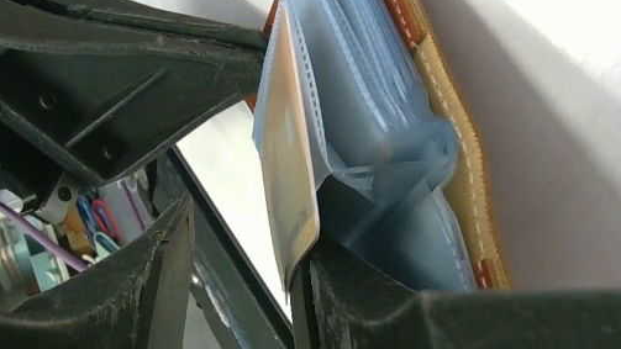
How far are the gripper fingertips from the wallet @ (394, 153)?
2.7 in in a straight line.

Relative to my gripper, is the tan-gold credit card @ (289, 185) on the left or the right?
Easy: right.

